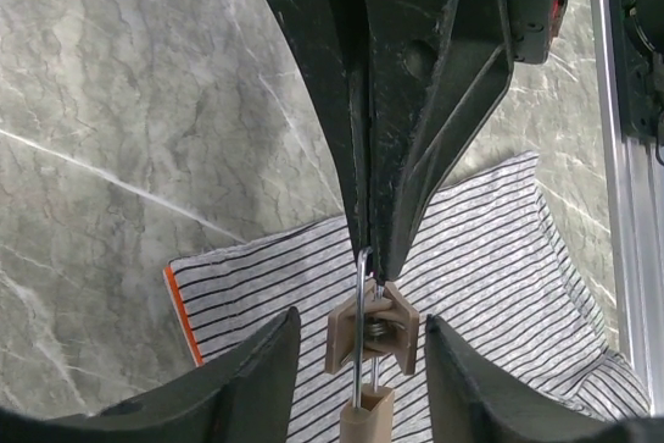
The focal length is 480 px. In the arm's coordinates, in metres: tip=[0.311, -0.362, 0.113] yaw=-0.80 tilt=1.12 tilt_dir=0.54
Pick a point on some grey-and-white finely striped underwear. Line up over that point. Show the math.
Grey-and-white finely striped underwear: at (489, 267)
Spot straight below the gripper: (358, 325)
Offset right in the picture ~ 0.126 m
Offset up in the picture ~ 0.046 m
Picture right, in the arm's axes = (cos(yaw), sin(yaw)) = (cos(-0.80), sin(-0.80)) = (0.697, -0.717)
Picture up, in the arm's axes = (-sin(yaw), cos(yaw)) = (0.717, 0.697)
Move = offset right * picture right + offset up * picture up = 0.126 * (0.697, -0.717) + 0.046 * (0.717, 0.697) = (0.121, -0.058) m
Target = tip + move = (0.311, -0.362) + (0.121, -0.058) = (0.432, -0.420) m
Length of the move = sqrt(0.121**2 + (-0.058)**2) = 0.134 m
Lined up before moving (within 0.02 m)? 0.134 >= 0.02, so no
